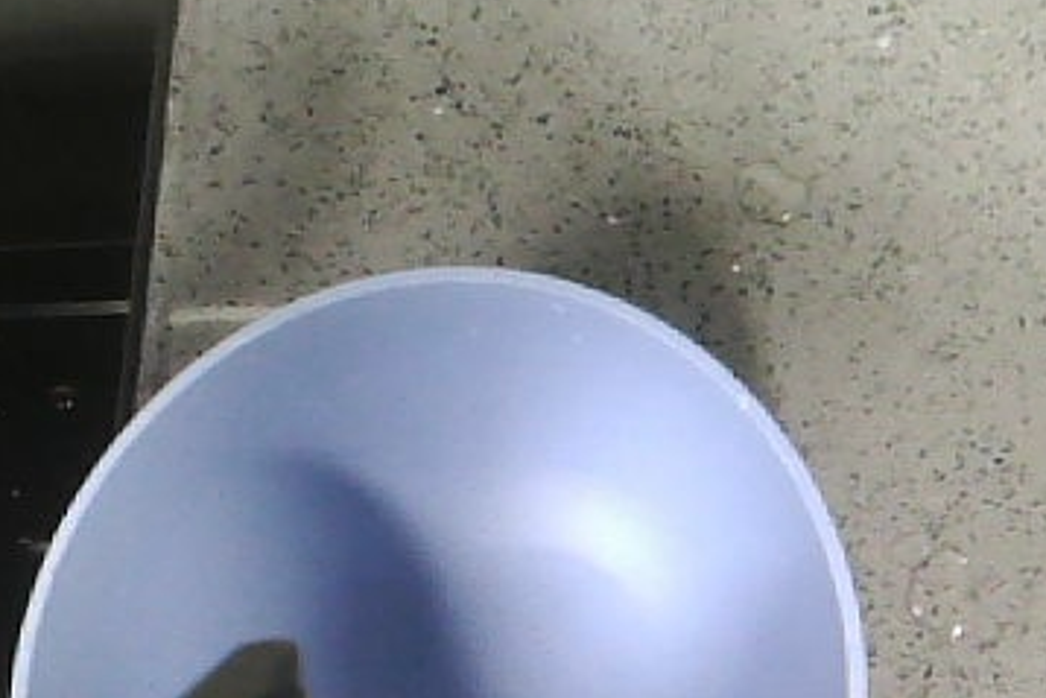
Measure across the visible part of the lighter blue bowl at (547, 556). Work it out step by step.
Actual size: about 14.9 cm
Edge pixels: (16, 671), (863, 671)
Size in pixels = 863 - 16 = 847 px
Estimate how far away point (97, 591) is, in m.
0.267
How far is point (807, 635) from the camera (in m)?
0.260
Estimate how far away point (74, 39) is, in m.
0.376
